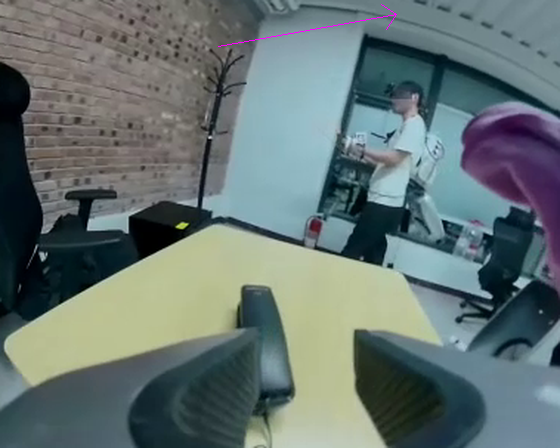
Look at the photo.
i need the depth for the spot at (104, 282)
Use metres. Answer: approximately 0.300 m
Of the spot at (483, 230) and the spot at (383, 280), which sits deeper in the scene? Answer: the spot at (483, 230)
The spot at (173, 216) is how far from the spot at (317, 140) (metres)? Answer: approximately 1.582 m
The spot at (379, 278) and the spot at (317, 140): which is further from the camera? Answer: the spot at (317, 140)
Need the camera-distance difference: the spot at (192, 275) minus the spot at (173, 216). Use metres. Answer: approximately -0.874 m
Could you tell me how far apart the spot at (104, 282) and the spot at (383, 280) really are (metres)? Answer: approximately 0.583 m
